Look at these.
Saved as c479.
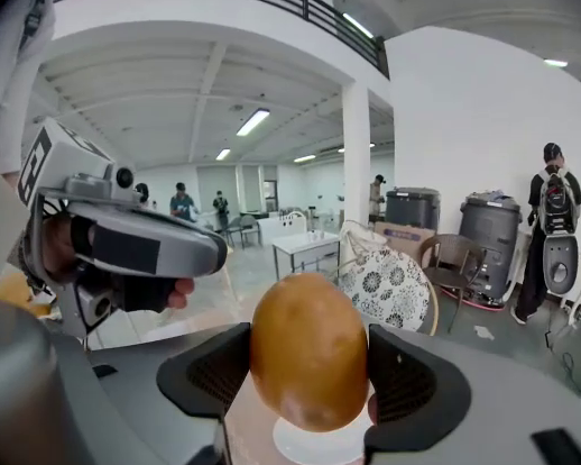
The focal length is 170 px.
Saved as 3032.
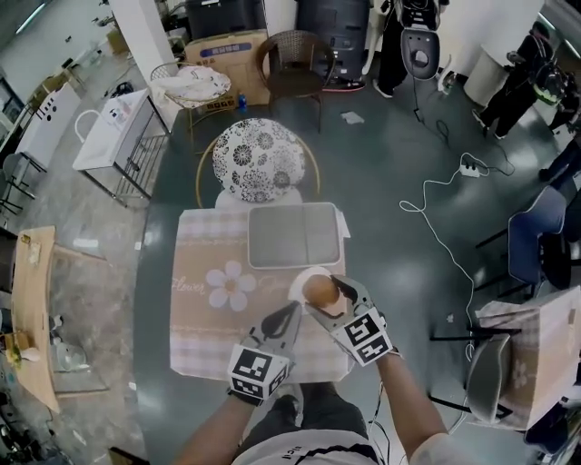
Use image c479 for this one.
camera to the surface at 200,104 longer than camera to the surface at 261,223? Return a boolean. False
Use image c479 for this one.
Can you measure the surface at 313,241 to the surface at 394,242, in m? 0.83
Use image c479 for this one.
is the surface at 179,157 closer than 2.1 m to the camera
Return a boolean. False
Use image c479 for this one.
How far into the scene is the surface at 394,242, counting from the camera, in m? 1.52
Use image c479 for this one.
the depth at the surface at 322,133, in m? 3.96
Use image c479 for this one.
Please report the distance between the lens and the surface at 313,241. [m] 1.72
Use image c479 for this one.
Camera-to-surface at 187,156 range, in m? 4.64
